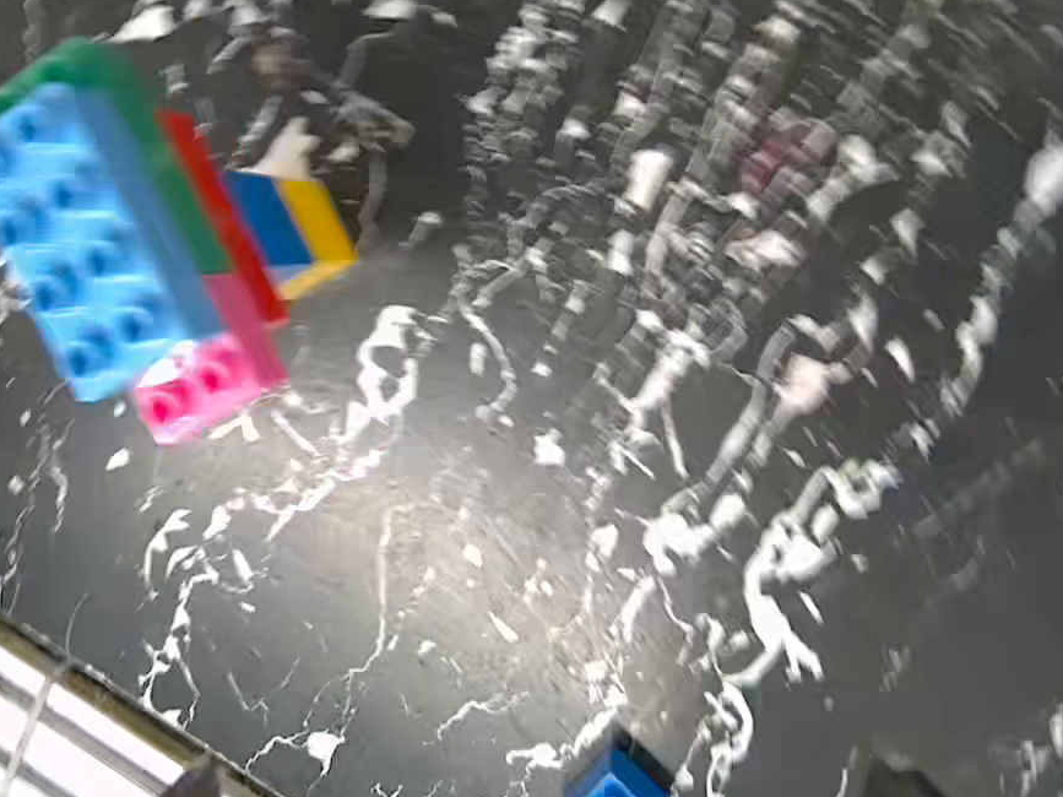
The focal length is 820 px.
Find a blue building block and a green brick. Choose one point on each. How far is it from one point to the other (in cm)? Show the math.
Blue building block: pixel (49, 167), depth ≈ 19.0 cm
Green brick: pixel (82, 65), depth ≈ 20.8 cm
Gap in the image plane ≈ 2.8 cm
Depth gap = 20.8 - 19.0 = 1.8 cm
Distance = √(gap in the image plane² + depth gap²) = √(2.8² + 1.8²) = 3.3 cm
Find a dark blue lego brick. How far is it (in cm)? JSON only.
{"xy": [270, 223], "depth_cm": 26.4}
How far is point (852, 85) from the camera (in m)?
0.293
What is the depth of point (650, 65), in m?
0.300
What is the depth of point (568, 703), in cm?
32.9
